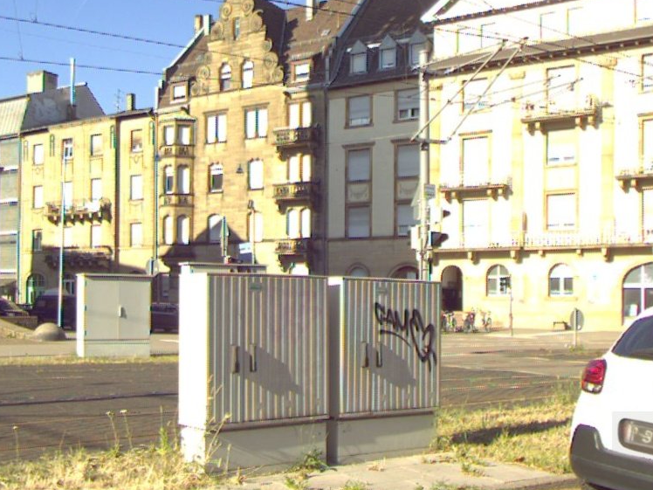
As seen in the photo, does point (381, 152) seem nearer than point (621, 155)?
No

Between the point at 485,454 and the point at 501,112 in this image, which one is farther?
the point at 501,112

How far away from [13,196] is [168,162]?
1788cm

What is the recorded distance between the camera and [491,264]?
2262 inches

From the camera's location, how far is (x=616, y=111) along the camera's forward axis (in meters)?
49.7

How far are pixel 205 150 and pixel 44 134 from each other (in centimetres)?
1739

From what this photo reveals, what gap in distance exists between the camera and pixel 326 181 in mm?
58079

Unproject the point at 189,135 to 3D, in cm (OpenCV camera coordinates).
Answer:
(-1029, -777, 6362)

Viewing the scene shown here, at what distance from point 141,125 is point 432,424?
201 ft

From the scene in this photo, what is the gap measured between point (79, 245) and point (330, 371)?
64.7m

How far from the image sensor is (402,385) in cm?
727

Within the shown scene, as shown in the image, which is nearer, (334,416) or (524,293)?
(334,416)

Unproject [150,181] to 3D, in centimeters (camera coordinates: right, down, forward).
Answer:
(-1359, -471, 6539)

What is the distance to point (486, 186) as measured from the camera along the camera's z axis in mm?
52484

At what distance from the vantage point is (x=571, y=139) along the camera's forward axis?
50667mm

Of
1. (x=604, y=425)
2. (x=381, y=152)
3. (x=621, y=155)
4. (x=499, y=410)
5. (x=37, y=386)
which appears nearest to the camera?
(x=604, y=425)

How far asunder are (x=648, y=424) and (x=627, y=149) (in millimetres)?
46448

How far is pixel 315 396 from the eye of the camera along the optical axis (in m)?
6.60

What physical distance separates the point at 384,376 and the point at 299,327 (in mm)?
976

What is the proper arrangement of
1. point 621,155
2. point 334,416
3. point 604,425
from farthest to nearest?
point 621,155 → point 334,416 → point 604,425

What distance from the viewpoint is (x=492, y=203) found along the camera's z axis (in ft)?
173

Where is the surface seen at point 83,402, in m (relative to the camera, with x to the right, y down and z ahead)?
(-2.95, 1.83, 10.08)

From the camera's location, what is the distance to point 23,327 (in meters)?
31.3
